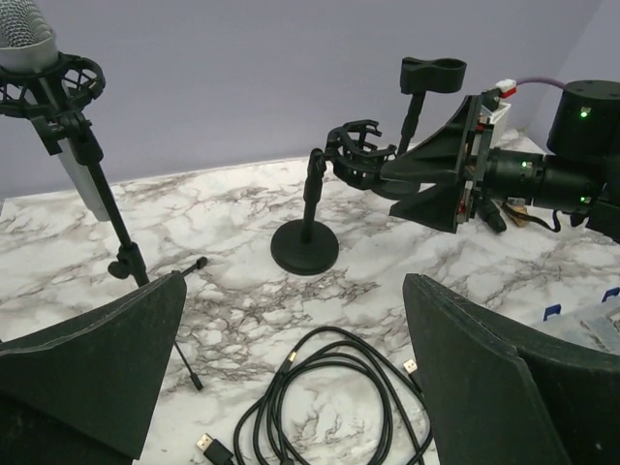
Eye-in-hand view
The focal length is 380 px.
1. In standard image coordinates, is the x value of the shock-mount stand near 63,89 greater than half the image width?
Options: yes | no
no
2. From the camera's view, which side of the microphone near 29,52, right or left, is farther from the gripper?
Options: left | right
left
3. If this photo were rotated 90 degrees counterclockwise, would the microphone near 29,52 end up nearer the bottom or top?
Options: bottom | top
bottom
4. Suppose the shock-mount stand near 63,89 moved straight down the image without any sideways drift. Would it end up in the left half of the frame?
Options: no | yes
yes
